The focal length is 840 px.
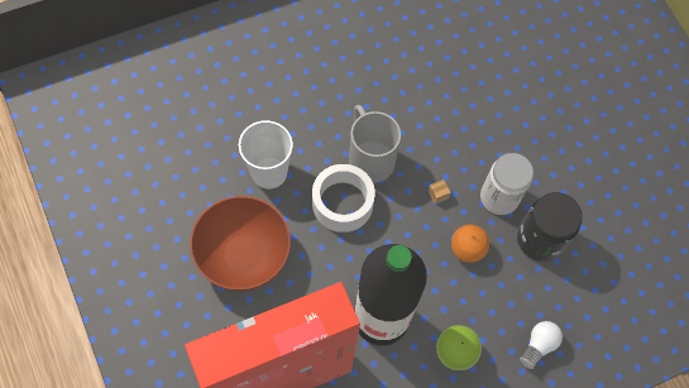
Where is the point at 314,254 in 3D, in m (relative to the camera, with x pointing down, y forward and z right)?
(0.098, 1.364, -0.049)

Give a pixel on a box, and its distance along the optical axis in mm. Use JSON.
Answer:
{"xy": [277, 353], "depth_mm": 990}

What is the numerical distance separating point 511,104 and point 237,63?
48.6 centimetres

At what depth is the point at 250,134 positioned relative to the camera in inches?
52.97

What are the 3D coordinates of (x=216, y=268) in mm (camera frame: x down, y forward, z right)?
(118, 1338, -202)

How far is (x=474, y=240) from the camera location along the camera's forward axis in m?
1.321

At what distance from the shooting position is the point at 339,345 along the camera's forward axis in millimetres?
1072

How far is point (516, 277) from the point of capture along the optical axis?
135.9 centimetres

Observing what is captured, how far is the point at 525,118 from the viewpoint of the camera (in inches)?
57.95

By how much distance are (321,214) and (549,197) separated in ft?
1.171

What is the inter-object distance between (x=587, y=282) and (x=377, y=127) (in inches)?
16.84

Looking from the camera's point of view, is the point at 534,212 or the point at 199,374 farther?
the point at 534,212

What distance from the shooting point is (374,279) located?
1.083 metres

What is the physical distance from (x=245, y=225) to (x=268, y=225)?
0.039 m

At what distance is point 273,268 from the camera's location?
133.1 cm

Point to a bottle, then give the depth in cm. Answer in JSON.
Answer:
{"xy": [388, 292], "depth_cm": 107.9}

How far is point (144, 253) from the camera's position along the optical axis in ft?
4.452
